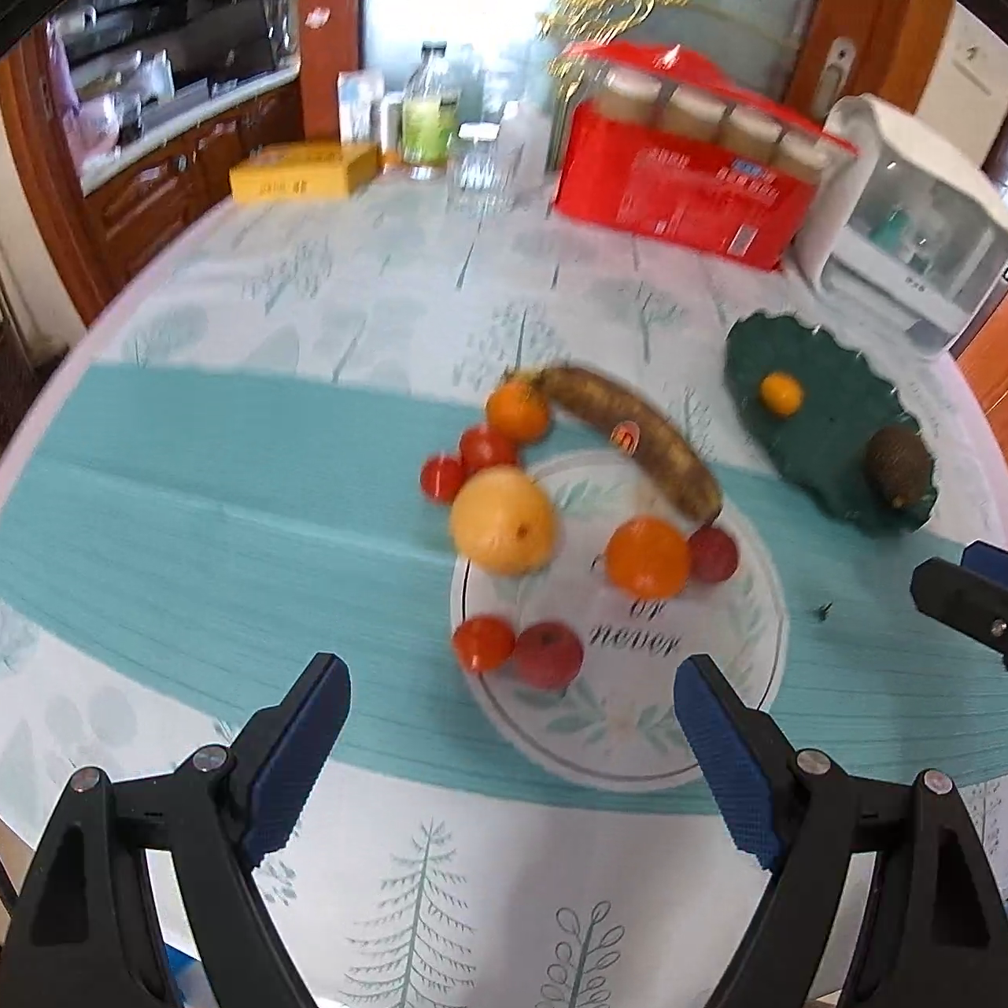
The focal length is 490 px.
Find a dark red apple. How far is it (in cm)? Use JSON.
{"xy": [550, 651], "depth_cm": 21.7}
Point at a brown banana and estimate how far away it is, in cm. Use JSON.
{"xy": [589, 396], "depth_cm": 29.3}
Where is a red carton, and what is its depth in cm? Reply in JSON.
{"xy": [651, 182], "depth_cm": 39.5}
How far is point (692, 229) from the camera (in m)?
0.443
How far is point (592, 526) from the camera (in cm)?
28.3
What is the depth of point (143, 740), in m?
0.192
